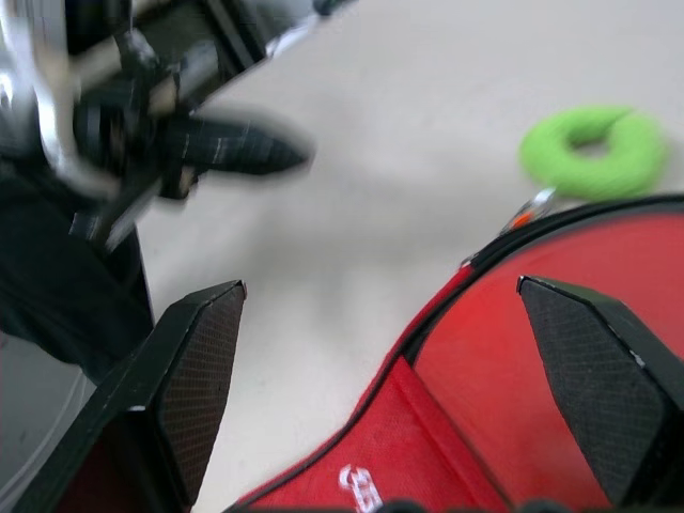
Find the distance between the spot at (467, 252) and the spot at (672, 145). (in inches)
4.2 in
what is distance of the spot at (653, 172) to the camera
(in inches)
7.5 in
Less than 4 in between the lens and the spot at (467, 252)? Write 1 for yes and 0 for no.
0
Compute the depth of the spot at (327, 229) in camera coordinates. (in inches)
10.3 in
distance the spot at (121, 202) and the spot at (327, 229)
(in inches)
4.6 in
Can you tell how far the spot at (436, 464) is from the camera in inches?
6.1 in
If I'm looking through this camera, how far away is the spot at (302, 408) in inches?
7.9 in
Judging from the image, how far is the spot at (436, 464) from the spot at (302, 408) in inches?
2.7 in
